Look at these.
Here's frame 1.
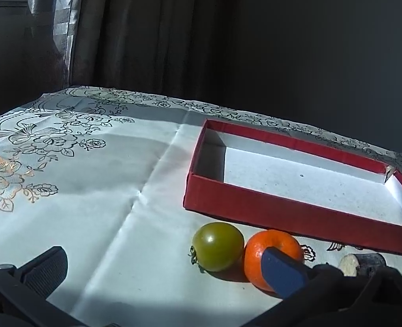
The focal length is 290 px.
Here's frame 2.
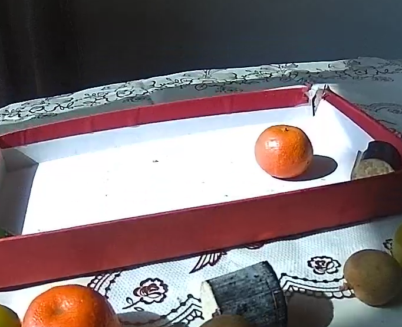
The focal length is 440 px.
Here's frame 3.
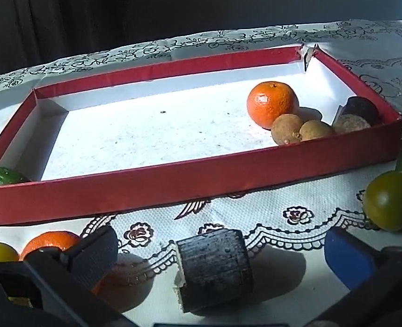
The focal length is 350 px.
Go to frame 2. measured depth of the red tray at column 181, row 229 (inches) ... 9.4
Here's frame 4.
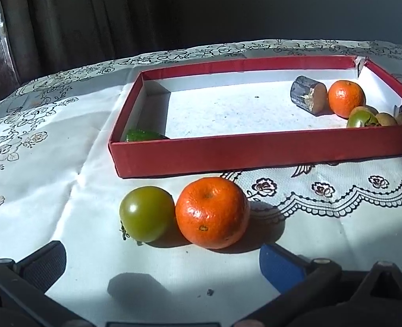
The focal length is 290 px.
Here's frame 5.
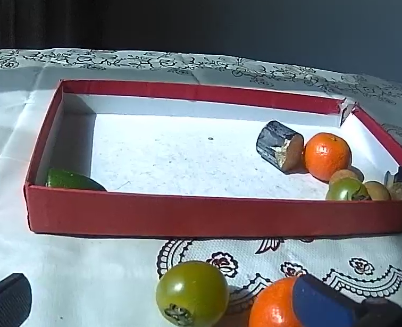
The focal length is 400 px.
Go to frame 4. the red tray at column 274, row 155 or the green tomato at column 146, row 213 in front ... green tomato
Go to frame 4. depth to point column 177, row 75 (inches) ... 14.6
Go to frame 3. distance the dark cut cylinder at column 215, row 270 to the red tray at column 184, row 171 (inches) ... 3.0
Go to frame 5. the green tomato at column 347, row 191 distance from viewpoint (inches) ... 10.5
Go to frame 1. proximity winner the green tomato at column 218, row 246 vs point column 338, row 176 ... green tomato at column 218, row 246
